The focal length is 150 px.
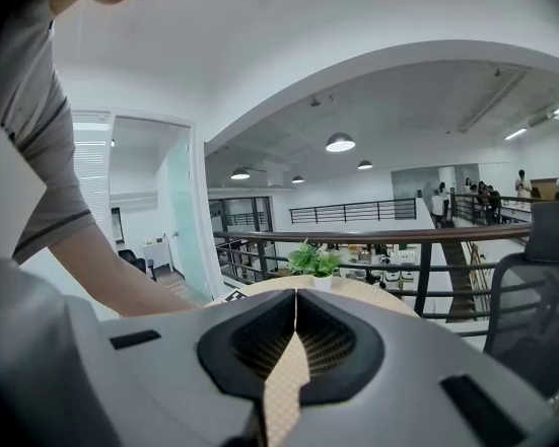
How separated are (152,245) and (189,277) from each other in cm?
174.7

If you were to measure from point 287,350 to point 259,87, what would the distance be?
73.42 inches

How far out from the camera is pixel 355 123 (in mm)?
3714

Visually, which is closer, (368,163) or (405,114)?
(405,114)

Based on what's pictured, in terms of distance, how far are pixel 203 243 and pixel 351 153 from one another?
6390mm

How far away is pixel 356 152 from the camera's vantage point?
5.517 meters

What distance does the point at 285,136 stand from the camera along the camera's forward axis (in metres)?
4.498

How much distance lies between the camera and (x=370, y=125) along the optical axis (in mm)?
3748

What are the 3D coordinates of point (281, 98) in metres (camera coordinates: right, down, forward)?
(-0.004, -1.089, 1.112)

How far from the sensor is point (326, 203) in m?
7.152

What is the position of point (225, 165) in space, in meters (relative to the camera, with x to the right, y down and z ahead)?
(-1.863, -1.958, 4.952)

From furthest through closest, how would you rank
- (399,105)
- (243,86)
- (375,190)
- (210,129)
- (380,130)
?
(375,190), (380,130), (399,105), (210,129), (243,86)

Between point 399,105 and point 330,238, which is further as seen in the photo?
point 399,105

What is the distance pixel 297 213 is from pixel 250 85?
732.2 centimetres

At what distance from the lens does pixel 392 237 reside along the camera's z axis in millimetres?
784

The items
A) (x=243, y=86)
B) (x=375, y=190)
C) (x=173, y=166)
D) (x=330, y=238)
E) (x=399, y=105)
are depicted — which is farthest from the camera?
(x=375, y=190)

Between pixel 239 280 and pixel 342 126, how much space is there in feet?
15.946

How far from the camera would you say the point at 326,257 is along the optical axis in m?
0.732

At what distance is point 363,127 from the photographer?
12.764 ft

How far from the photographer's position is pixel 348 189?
635.1 cm

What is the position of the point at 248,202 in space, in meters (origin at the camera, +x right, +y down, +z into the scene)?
(-1.550, -1.039, 7.446)

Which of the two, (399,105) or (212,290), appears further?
(399,105)

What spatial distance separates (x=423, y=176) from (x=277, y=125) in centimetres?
577.5
